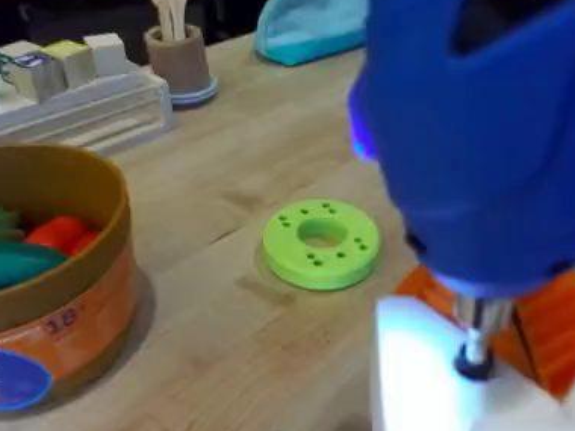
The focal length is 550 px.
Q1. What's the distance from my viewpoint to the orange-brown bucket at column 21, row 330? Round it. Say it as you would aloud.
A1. Twenty-seven centimetres

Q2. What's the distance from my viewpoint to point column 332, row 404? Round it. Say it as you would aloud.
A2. Thirty-two centimetres

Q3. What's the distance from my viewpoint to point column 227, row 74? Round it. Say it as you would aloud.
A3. Sixty-eight centimetres

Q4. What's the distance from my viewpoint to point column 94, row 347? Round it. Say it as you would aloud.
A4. Thirty-one centimetres

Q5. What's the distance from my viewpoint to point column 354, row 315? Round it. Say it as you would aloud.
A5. Thirty-seven centimetres

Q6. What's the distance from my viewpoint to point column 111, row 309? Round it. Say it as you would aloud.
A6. Thirty-two centimetres

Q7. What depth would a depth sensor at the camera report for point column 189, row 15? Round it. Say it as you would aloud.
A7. Three hundred thirteen centimetres

